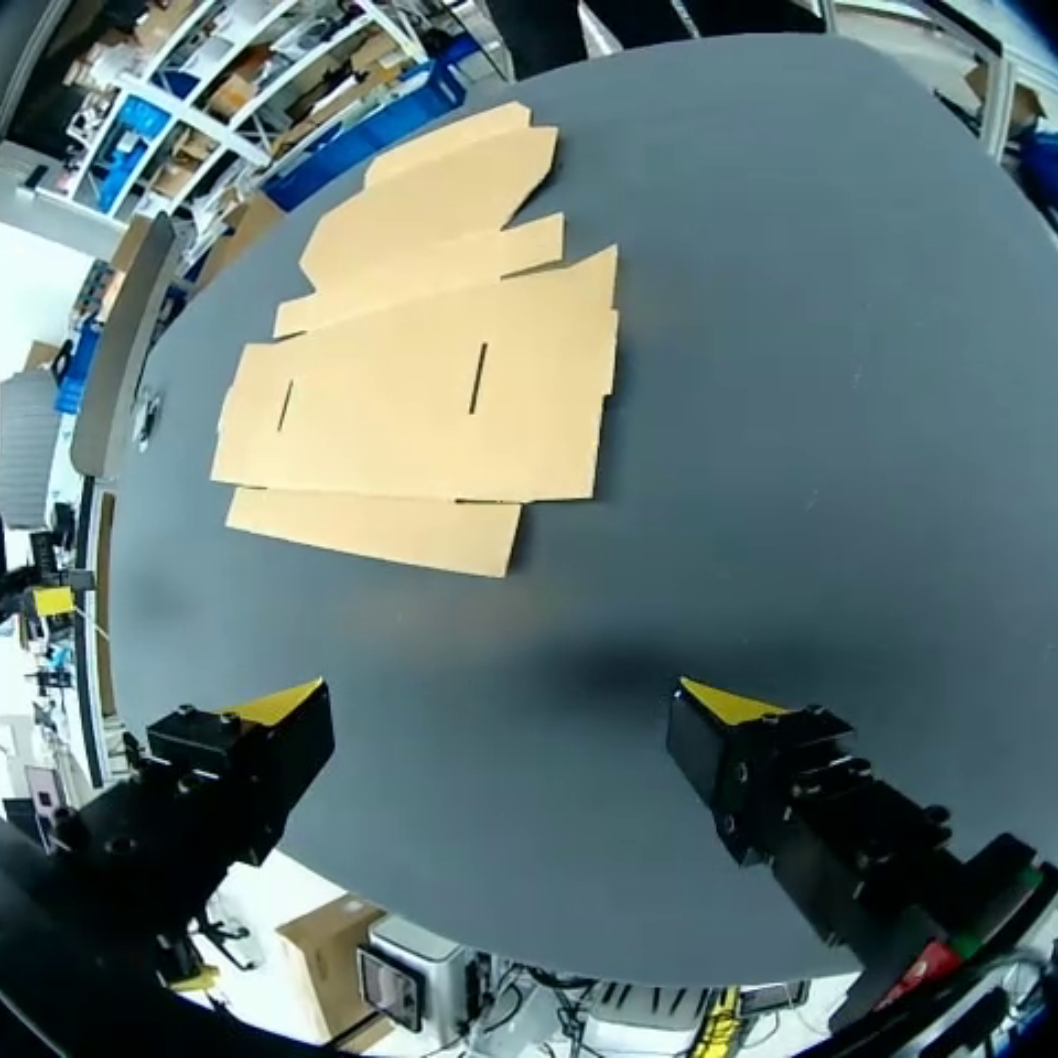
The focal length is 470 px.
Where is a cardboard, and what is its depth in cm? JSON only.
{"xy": [463, 538], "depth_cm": 24.0}
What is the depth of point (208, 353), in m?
0.48
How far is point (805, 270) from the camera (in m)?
0.17
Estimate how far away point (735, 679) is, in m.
0.17
